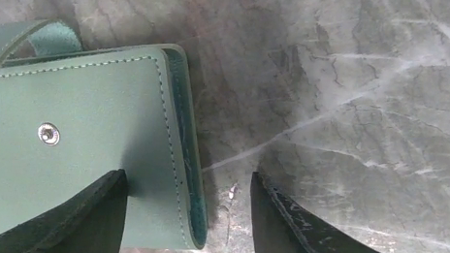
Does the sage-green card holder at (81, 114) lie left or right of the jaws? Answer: left
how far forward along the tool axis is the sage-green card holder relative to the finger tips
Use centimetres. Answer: 1.8
